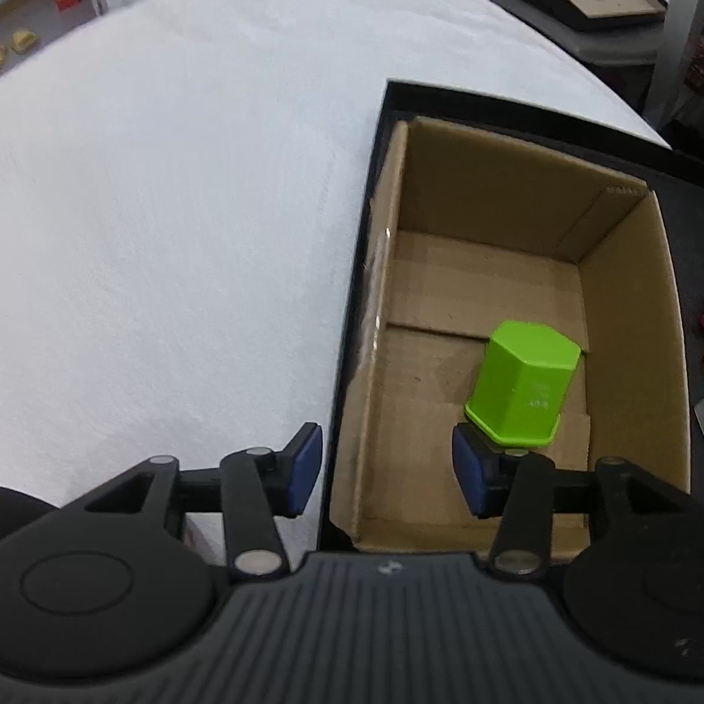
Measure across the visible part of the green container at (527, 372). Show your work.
Physical size ≈ 4.5 cm
Opposite edges: (480, 369), (564, 400)
Apparent size = √((564 - 480)² + (400 - 369)²) = 90 px
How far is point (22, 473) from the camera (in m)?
0.197
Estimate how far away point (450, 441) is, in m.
0.234
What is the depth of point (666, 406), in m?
0.180
